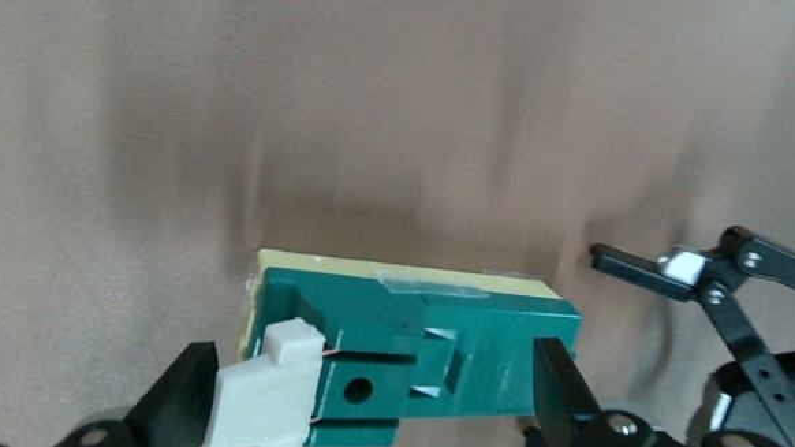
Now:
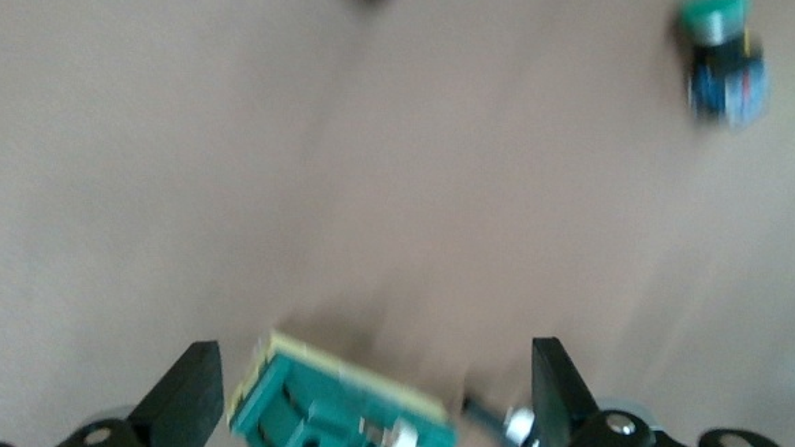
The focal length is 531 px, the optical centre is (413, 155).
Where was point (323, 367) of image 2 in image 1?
[348, 275]
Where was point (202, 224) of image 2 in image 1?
[82, 122]
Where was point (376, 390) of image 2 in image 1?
[440, 285]
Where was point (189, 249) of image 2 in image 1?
[78, 166]
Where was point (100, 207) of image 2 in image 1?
out of view
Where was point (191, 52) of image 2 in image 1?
out of view
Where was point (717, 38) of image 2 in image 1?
out of view
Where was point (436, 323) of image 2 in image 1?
[498, 169]
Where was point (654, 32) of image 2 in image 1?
out of view
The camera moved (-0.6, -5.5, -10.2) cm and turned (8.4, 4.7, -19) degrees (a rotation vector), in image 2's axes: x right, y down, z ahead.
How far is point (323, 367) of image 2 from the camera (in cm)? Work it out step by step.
Same point in image 1: (348, 275)
Lens distortion: small
Corrected for the turn = (348, 275) rotated by (-8.4, -4.7, 19) degrees = (249, 324)
Parallax in x = 249 - 323 = -74 px
Pixels from centre = 249 - 413 = -164 px
Depth = (focal length * move right - pixels from centre * move ahead) / parallax = (531 * (-0.6) - (-164) * (-10.2)) / (-74) = (-318.6 - 1672.8) / (-74) = -1991.4 / (-74) = 26.9 cm
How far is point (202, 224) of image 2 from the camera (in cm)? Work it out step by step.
Same point in image 1: (82, 122)
Lens distortion: small
Corrected for the turn = (82, 122) rotated by (-8.4, -4.7, 19) degrees = (42, 81)
Parallax in x = 42 - 202 = -160 px
Pixels from centre = 42 - 413 = -371 px
Depth = (focal length * move right - pixels from centre * move ahead) / parallax = (531 * (-0.6) - (-371) * (-10.2)) / (-160) = (-318.6 - 3784.2) / (-160) = -4102.8 / (-160) = 25.6 cm
